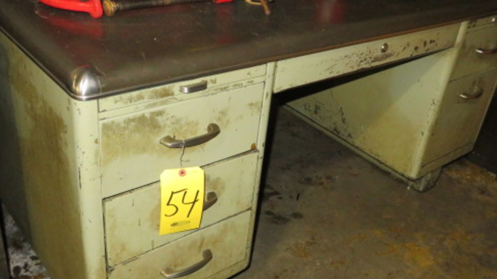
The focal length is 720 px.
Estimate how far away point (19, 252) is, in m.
2.333
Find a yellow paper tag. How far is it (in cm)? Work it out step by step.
Pixel: (181, 199)
Edge pixels: (175, 233), (188, 167)
Apparent size = √((188 - 175)² + (233 - 167)²) = 67 px
Actual size ≈ 17.0 cm
Depth = focal length × actual size / apparent size = 720 × 17.0 / 67 = 182.7 cm
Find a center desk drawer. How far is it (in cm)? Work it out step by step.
Pixel: (361, 56)
Edge pixels: (275, 77), (457, 33)
Apparent size = √((457 - 275)² + (77 - 33)²) = 187 px
Actual size ≈ 54.7 cm
Depth = focal length × actual size / apparent size = 720 × 54.7 / 187 = 210.6 cm
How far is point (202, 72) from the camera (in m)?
1.689
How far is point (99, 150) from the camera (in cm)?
162.4
